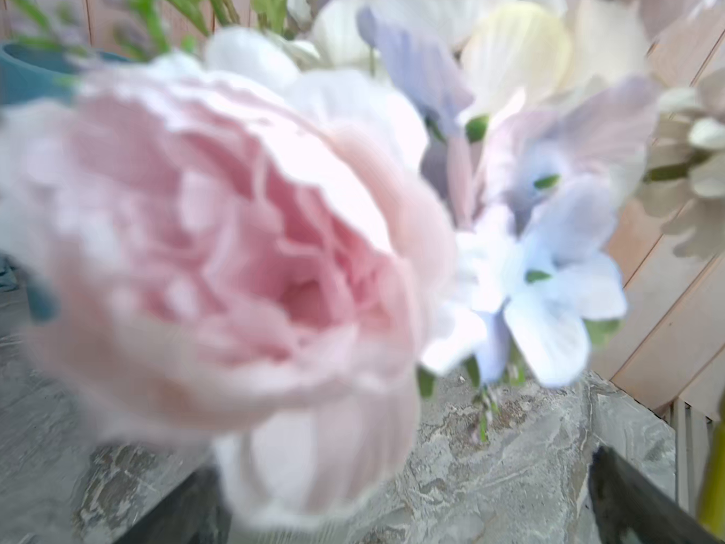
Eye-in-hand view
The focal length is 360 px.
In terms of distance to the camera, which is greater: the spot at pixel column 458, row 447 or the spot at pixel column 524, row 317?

The spot at pixel column 458, row 447

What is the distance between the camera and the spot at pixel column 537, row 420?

Approx. 39.2 centimetres

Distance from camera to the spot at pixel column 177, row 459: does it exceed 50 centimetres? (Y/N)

N

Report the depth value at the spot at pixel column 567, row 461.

Approx. 35.7 centimetres

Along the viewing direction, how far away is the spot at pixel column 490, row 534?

Approx. 28.7 centimetres

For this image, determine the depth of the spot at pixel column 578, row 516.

Approx. 31.4 centimetres

